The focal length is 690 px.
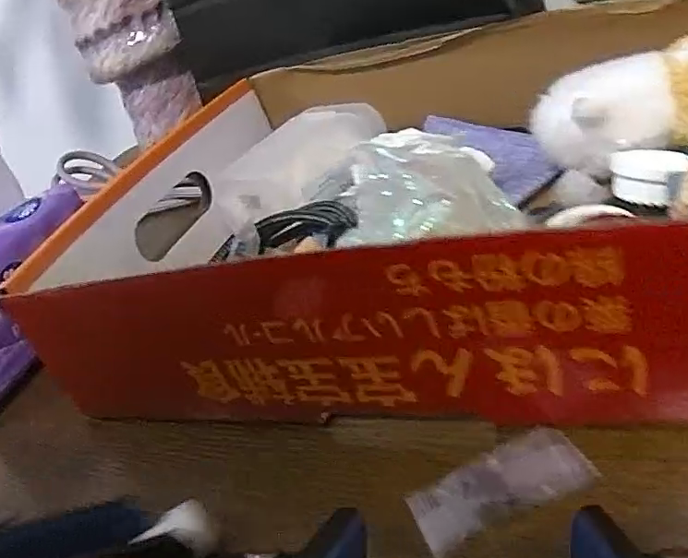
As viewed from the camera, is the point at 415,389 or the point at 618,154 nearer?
the point at 415,389

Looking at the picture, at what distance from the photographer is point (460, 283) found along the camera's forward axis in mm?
167

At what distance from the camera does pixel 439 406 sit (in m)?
0.20

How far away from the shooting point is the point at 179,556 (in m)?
0.18

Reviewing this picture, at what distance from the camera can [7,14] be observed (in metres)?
0.76

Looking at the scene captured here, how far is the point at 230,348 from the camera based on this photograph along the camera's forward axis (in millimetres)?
218

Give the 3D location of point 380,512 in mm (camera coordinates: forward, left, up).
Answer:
(189, -9, -66)

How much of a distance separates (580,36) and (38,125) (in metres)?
0.76

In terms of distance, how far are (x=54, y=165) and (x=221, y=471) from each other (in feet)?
2.57

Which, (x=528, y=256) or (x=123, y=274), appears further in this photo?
(x=123, y=274)

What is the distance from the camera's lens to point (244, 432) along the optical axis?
24.3cm

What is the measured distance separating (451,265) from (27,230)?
0.28m

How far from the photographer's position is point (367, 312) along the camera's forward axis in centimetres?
18.4

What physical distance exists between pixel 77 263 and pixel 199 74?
0.27 meters

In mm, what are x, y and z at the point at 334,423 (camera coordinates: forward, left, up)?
(227, 4, -48)

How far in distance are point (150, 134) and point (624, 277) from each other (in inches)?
20.90

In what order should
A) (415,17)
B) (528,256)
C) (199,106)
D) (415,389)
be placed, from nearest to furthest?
(528,256) → (415,389) → (415,17) → (199,106)

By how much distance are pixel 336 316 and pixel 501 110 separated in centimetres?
21.9

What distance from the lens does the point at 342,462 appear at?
0.21 metres

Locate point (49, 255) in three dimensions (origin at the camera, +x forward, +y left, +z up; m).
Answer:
(0.284, 0.130, 0.013)

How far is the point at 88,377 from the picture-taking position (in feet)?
0.87

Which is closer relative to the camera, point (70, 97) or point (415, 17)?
point (415, 17)

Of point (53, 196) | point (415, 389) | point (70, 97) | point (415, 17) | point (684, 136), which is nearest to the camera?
point (415, 389)
